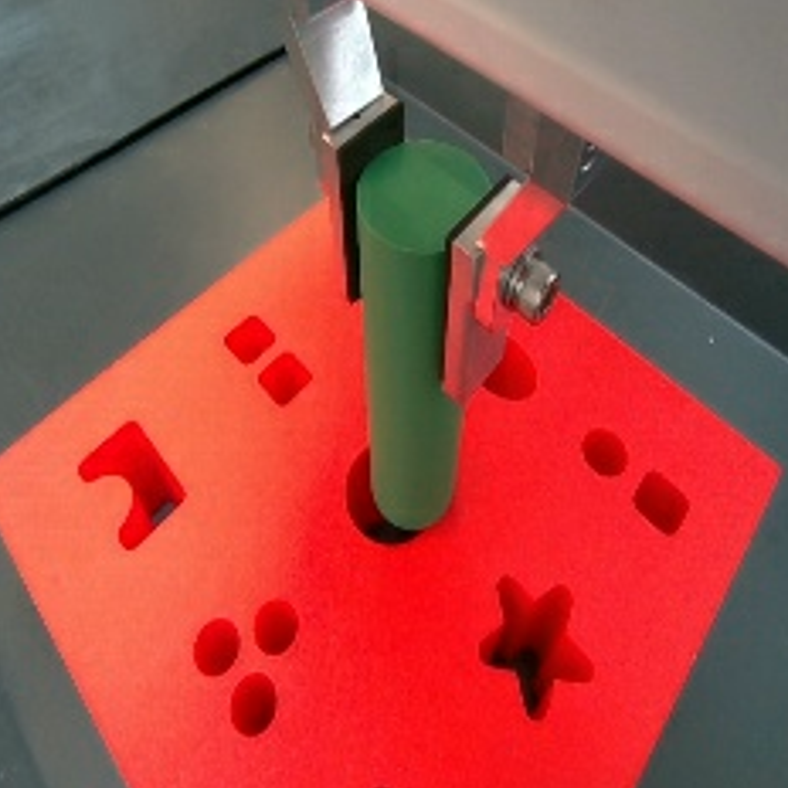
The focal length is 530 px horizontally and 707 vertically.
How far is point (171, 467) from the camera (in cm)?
20.8
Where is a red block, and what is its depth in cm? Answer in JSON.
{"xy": [270, 681], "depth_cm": 17.2}
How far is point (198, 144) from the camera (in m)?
0.393
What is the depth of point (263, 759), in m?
0.161
